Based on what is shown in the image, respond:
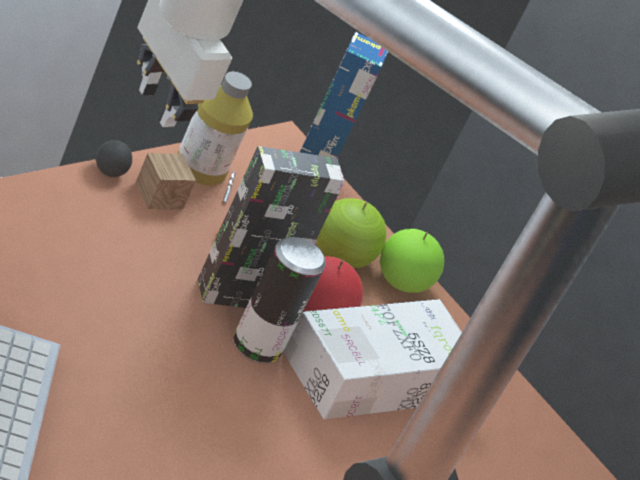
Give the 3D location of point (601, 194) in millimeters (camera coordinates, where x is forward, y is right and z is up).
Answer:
(1554, 210, 34)

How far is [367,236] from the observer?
7.365 ft

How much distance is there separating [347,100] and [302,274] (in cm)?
32.9

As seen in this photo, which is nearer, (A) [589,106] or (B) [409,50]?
(A) [589,106]

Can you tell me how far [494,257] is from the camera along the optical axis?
2760mm

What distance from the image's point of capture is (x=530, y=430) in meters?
2.198

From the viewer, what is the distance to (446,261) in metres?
2.827

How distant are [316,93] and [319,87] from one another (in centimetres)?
2.3

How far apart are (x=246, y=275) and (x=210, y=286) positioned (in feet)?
0.127

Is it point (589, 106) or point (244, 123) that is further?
point (244, 123)

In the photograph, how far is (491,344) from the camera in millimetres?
1687

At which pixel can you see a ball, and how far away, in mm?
(114, 158), 2231 mm

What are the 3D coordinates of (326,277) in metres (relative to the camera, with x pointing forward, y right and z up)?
(2.155, 0.007, -0.039)

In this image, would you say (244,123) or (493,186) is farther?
(493,186)

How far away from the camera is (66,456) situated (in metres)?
1.925

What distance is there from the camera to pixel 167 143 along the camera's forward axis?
11.764ft

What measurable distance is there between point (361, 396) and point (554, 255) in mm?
511

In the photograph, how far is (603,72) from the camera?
8.423 ft
